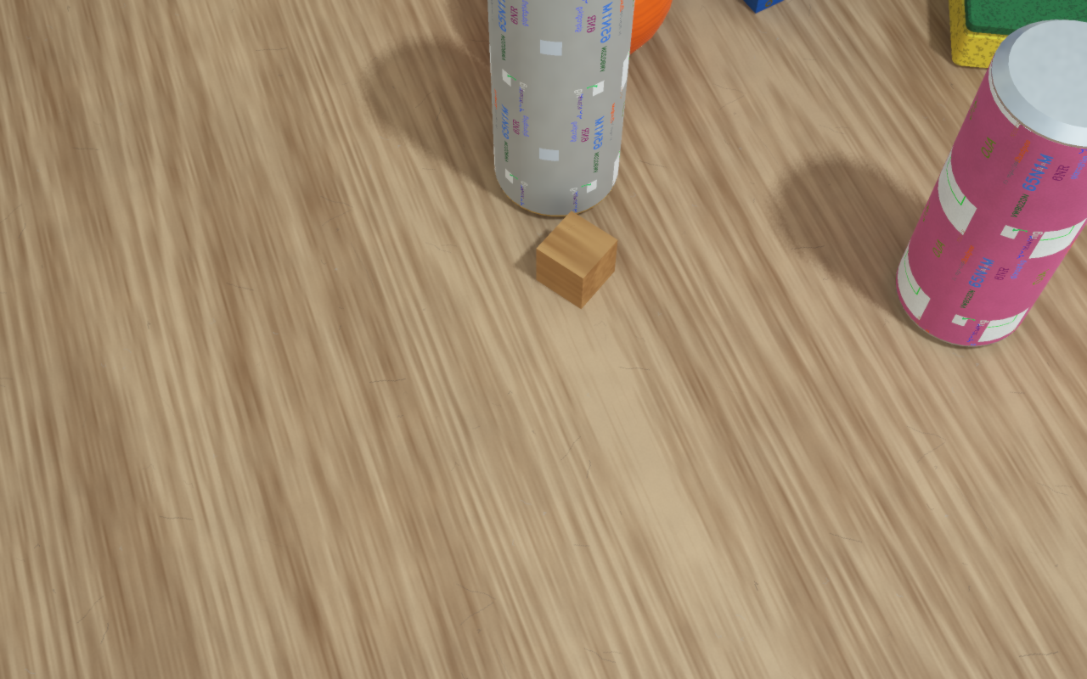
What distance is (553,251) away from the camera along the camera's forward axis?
50.4cm

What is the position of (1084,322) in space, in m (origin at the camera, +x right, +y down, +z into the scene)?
(0.218, -0.007, 0.517)

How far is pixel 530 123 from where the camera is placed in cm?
48.7

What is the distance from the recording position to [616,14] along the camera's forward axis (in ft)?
1.46

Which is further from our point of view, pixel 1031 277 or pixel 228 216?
pixel 228 216

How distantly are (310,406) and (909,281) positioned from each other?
0.24m

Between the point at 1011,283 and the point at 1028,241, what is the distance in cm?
2.7

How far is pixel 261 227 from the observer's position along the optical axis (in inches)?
21.14

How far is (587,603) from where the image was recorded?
1.500 feet

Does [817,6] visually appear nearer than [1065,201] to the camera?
No

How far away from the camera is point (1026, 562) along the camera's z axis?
46.6 cm

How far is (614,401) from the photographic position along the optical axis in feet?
1.63

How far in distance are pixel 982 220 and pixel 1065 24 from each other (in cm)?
6.9

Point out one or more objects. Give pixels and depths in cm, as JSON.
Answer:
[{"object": "can", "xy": [1005, 193], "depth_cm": 42.7}]

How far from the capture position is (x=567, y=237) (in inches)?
19.99

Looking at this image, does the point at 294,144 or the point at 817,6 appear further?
the point at 817,6

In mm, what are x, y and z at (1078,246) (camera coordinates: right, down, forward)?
(223, -39, 535)

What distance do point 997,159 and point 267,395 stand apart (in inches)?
11.00
